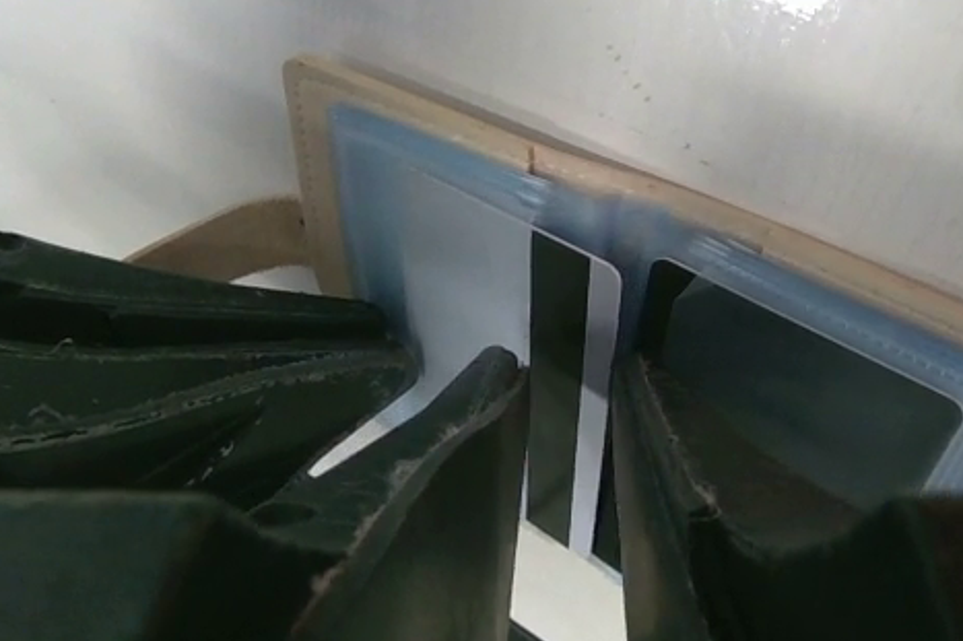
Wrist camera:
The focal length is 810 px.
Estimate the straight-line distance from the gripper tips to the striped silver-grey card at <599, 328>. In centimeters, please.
1.0 cm.
